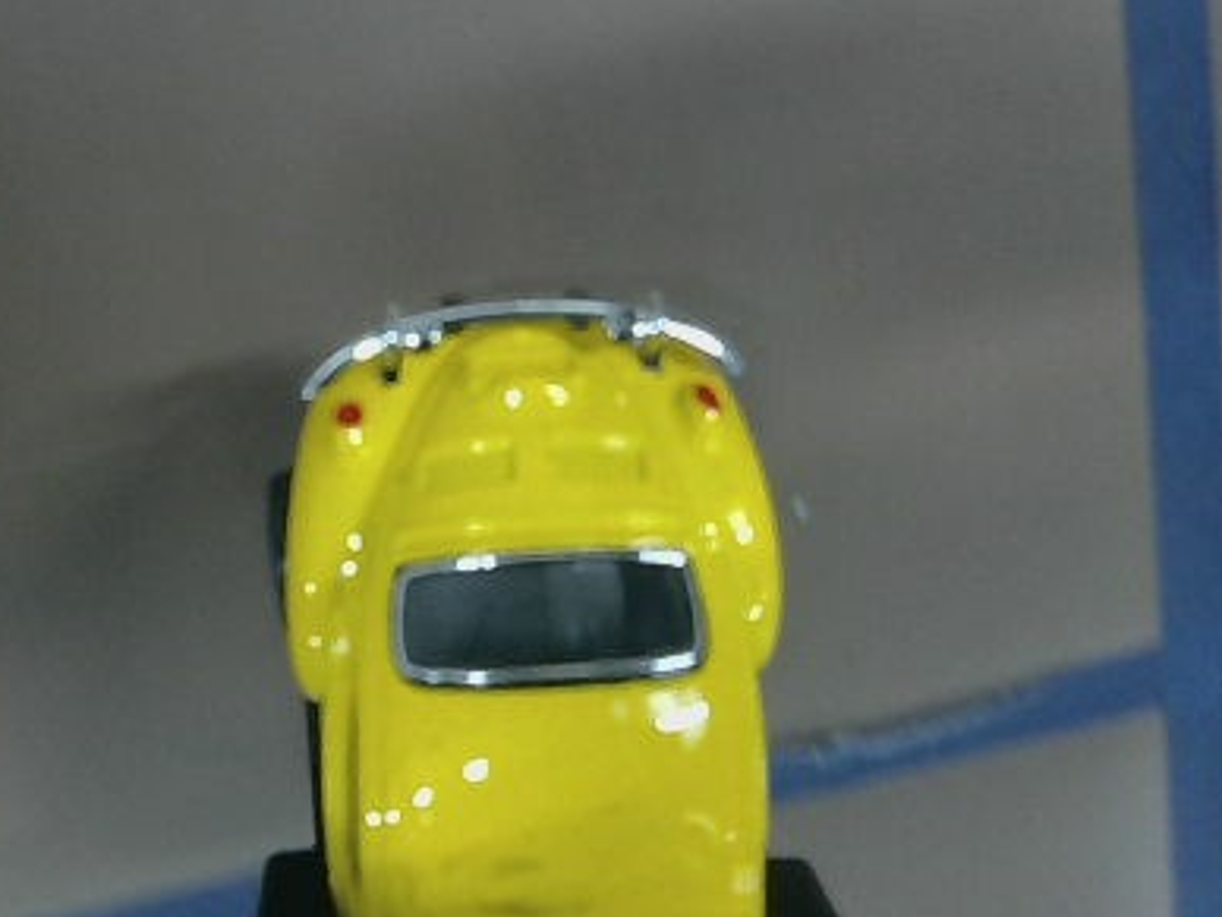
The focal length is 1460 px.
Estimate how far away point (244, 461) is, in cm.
18.1
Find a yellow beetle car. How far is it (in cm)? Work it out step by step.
Position in the image: (533, 571)
Edges: (319, 734), (763, 734)
Apparent size = 763 - 319 = 444 px
Real size ≈ 4.0 cm
Distance = focal length × real size / apparent size = 1460 × 4.0 / 444 = 13.2 cm
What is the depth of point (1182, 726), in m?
0.21
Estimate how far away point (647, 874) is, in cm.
12.7
